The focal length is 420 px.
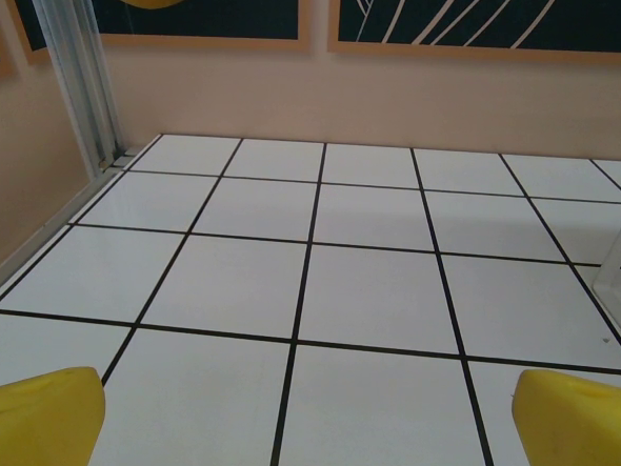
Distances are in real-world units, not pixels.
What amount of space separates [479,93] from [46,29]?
0.447 meters

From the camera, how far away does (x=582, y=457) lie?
0.073 meters

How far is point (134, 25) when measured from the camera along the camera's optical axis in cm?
43.7

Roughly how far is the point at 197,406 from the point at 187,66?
37.5 centimetres

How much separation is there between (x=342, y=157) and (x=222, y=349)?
28.2 cm

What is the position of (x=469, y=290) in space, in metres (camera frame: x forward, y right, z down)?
(0.290, 0.111, 0.040)

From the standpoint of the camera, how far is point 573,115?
1.488 feet

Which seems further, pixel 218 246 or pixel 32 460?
pixel 218 246

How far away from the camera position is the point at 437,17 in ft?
1.350

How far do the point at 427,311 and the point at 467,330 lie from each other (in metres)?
0.027

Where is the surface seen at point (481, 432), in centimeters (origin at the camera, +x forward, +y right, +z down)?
(20.5, 8.5, 9.9)

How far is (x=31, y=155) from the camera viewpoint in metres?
0.396

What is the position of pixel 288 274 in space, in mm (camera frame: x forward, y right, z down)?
(299, -16, 30)

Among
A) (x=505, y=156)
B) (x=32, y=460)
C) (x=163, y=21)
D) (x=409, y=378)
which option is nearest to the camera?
(x=32, y=460)

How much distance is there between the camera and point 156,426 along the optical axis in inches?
7.94

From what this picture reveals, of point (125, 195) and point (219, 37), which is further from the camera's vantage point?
point (219, 37)

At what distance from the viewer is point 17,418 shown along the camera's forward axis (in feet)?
0.219

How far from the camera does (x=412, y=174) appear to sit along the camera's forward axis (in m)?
0.433

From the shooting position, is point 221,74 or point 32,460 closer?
point 32,460

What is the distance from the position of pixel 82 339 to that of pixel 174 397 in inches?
2.95

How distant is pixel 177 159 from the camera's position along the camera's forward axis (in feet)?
1.467

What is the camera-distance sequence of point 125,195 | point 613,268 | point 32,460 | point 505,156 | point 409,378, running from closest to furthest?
point 32,460
point 409,378
point 613,268
point 125,195
point 505,156

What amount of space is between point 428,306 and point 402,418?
0.086m
